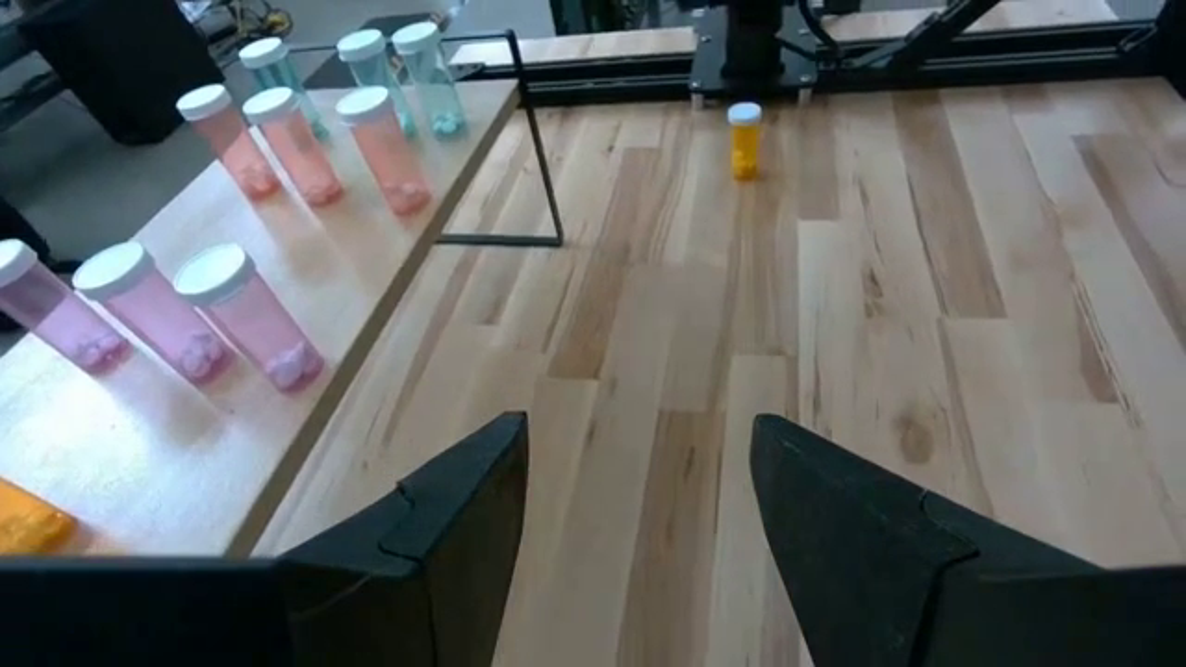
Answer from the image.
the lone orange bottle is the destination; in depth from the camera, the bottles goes farther
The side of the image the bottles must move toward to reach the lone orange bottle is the right.
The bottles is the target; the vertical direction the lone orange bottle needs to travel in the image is down.
